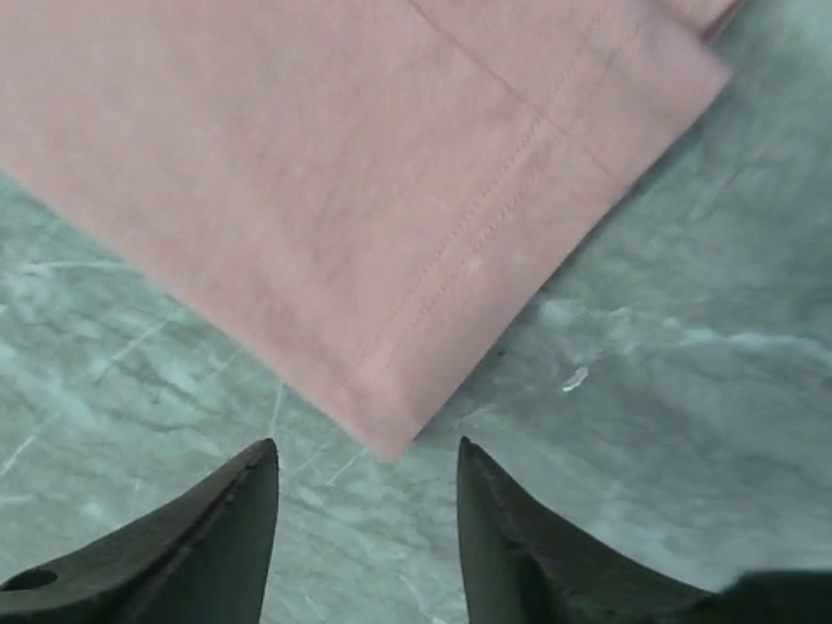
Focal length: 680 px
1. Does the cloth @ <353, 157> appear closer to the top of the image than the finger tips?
Yes.
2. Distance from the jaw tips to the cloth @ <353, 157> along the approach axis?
I'd say 66 mm.
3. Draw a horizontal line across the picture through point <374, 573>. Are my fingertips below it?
No.
